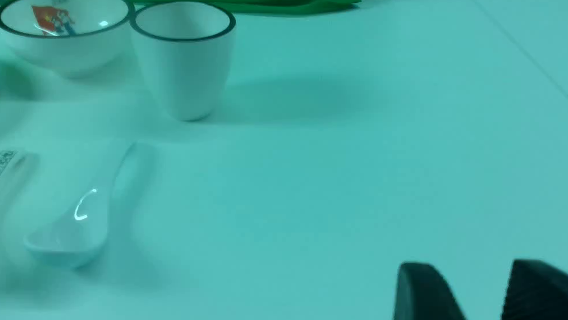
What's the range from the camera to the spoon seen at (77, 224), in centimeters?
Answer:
32.0 cm
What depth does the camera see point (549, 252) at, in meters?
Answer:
0.317 m
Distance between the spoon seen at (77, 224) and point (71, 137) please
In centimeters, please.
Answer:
10.3 cm
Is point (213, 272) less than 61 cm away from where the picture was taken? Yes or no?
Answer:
yes
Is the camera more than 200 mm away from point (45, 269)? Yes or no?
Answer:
yes
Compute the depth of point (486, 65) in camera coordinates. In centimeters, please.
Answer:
53.9 cm
